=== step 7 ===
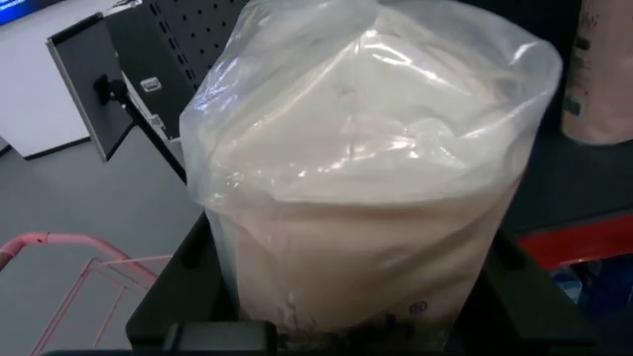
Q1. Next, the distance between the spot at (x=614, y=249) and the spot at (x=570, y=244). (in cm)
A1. It's about 3.8 cm.

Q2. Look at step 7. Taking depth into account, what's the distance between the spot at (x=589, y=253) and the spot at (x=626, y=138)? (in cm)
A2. Roughly 16.1 cm.

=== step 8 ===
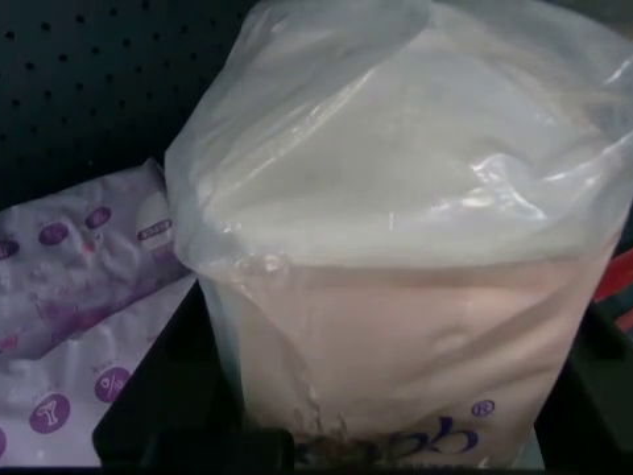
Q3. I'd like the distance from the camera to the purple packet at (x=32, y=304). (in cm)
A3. 29.7 cm from the camera.

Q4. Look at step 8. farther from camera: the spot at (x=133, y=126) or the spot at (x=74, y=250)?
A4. I'd go with the spot at (x=133, y=126).

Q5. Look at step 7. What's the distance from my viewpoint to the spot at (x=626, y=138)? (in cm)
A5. Maybe 37.4 cm.

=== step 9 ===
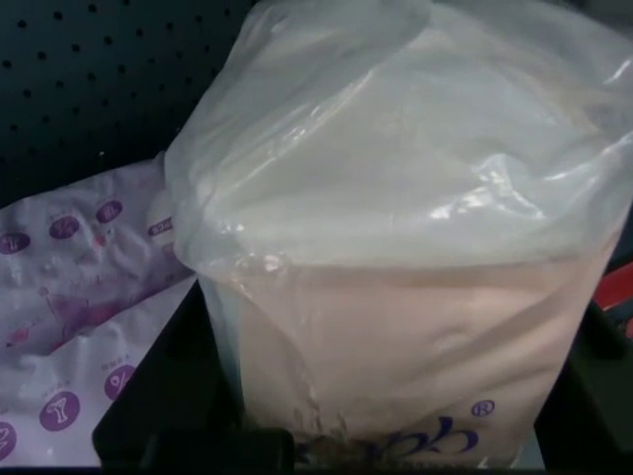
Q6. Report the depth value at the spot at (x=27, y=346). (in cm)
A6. Estimated at 30.6 cm.

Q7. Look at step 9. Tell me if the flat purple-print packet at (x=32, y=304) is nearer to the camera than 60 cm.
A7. Yes

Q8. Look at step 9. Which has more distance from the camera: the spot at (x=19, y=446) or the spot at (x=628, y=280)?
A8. the spot at (x=628, y=280)

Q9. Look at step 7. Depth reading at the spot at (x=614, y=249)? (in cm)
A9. I'd estimate 31.6 cm.

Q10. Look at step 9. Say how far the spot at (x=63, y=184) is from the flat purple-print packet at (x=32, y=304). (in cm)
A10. About 10.8 cm apart.

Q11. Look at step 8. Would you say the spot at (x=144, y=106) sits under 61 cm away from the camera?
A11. Yes

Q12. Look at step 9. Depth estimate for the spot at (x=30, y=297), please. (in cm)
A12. Estimated at 29.2 cm.

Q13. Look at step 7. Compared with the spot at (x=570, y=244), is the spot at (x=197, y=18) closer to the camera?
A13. No

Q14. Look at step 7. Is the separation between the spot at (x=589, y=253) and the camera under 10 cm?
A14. No

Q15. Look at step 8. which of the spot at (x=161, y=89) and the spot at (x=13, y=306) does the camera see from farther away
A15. The spot at (x=161, y=89) lies farther out.

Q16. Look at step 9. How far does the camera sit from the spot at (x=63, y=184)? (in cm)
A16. 35.8 cm or so.

